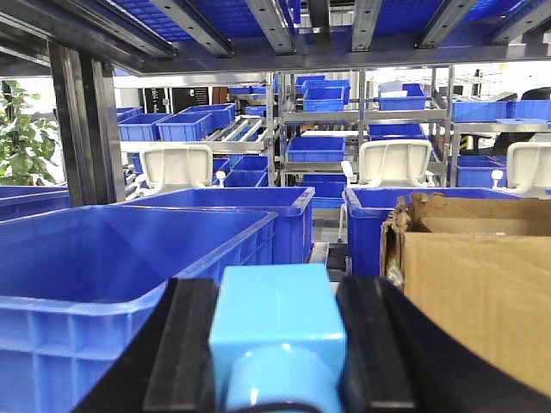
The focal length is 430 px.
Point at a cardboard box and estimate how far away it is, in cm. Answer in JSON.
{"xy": [482, 293], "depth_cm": 31.1}
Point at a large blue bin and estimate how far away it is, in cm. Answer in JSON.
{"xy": [113, 285], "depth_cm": 69.3}
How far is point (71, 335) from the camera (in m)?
0.238
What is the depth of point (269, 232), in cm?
58.3
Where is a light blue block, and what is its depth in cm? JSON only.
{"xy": [275, 314], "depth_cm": 9.4}
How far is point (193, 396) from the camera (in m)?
0.072
